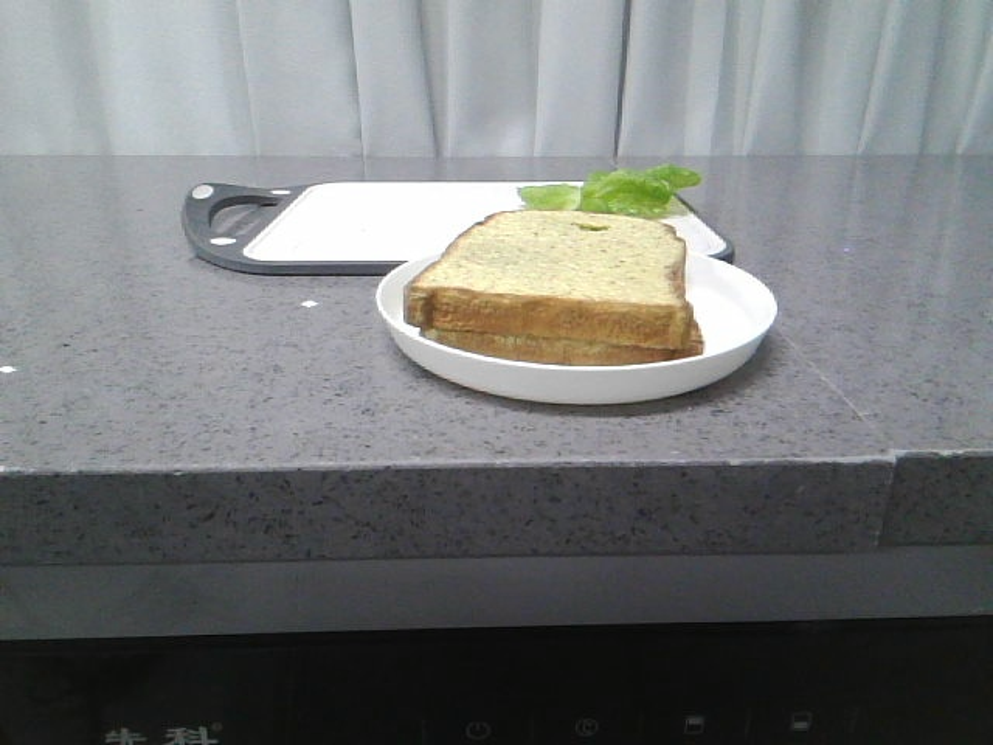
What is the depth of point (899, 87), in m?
0.826
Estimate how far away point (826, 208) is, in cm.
90.7
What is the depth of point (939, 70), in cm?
86.1
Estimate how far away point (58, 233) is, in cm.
86.6
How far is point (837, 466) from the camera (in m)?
0.266
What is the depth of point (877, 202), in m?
0.870
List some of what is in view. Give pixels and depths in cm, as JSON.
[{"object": "green lettuce leaf", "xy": [643, 188], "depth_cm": 54.2}, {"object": "white curtain", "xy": [79, 78], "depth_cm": 81.6}, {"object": "white round plate", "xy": [734, 311], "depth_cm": 37.4}]
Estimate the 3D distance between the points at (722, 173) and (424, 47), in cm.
36.2
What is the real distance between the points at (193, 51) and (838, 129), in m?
0.720
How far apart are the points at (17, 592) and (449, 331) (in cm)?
19.8
